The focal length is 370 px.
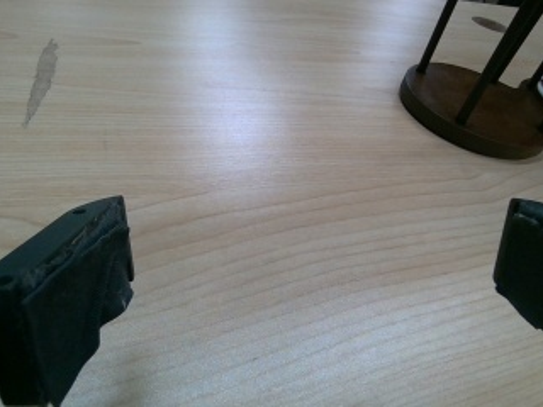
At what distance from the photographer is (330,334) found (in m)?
0.128

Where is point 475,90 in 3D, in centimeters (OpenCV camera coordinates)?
(12.2, -6.7, 21.7)

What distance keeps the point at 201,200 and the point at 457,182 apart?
0.471ft

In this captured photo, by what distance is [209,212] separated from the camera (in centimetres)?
15.8

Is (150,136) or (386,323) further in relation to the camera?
(150,136)

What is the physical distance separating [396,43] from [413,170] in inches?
7.82

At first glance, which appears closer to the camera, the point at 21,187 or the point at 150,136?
the point at 21,187

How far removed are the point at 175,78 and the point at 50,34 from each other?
9.0 cm

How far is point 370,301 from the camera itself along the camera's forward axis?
0.141 meters

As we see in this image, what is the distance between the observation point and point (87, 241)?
0.230 feet

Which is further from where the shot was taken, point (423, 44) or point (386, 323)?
point (423, 44)

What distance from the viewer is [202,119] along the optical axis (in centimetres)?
20.4

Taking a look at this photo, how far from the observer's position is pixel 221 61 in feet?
0.836

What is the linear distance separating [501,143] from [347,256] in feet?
0.475

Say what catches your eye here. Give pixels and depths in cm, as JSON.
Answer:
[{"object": "scuff", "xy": [41, 80], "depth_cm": 20.1}]

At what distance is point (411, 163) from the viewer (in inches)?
8.32

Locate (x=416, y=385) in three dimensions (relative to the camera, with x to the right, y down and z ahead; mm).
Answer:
(48, 60, 121)

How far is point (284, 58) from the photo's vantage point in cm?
27.6
